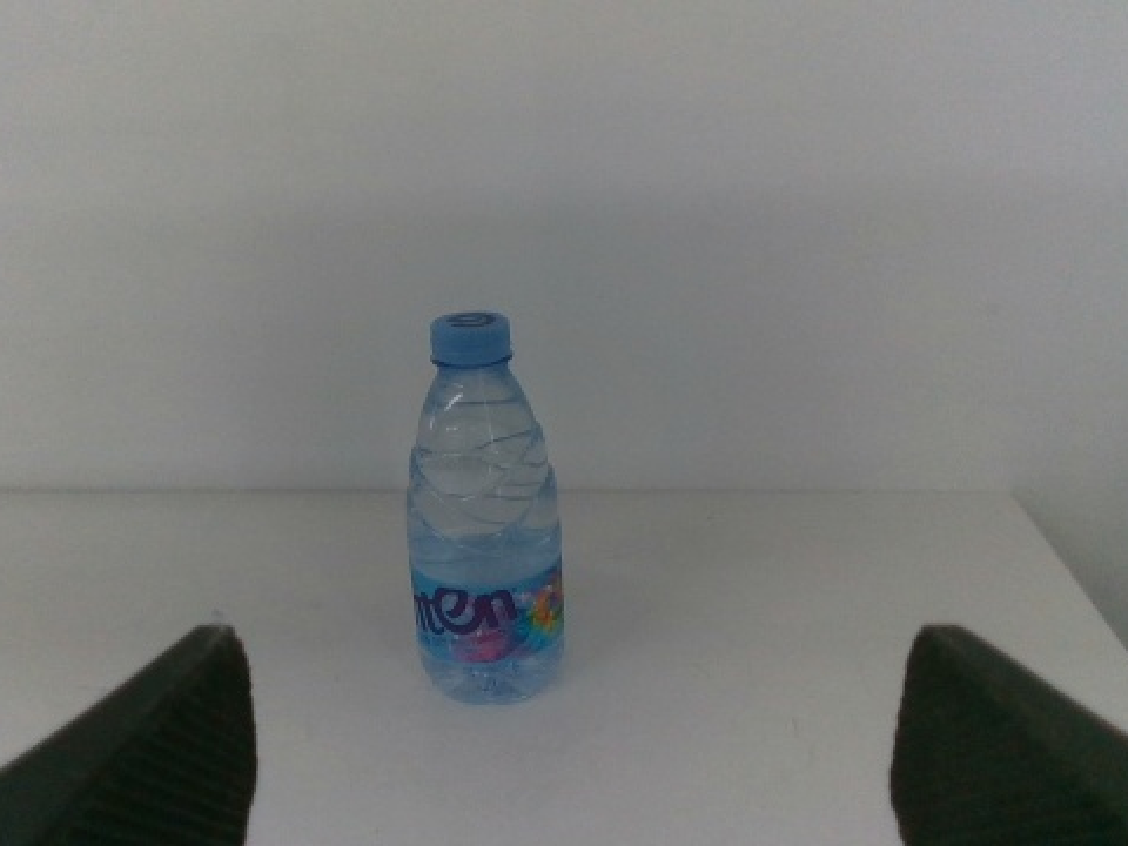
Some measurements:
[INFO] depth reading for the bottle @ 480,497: 42.5 cm.
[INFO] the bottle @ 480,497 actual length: 16.5 cm.
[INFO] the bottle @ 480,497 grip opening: 6.2 cm.
